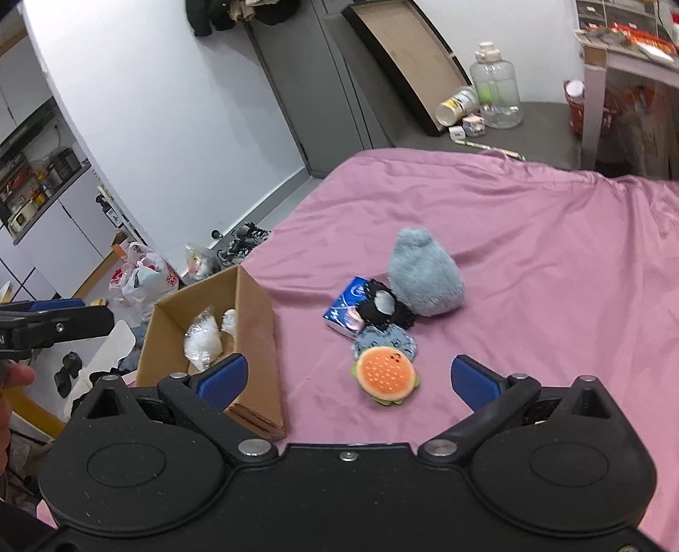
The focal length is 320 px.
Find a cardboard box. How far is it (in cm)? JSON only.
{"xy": [255, 323], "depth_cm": 35.6}
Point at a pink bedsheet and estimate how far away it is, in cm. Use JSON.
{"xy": [530, 237], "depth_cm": 36.2}
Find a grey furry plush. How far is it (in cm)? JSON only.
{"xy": [424, 280], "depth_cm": 31.6}
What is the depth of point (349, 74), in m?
1.122
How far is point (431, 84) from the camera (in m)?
0.747
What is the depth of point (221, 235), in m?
1.470
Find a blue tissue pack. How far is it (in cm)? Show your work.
Location: (346, 305)
Endpoints: (335, 331), (364, 289)
Size in pixels = √((364 - 335)² + (331 - 289)²) = 51 px
True size ≈ 6.3 cm
Distance from the camera = focal length · true size / size in pixels = 320 · 6.3 / 51 = 39.5 cm
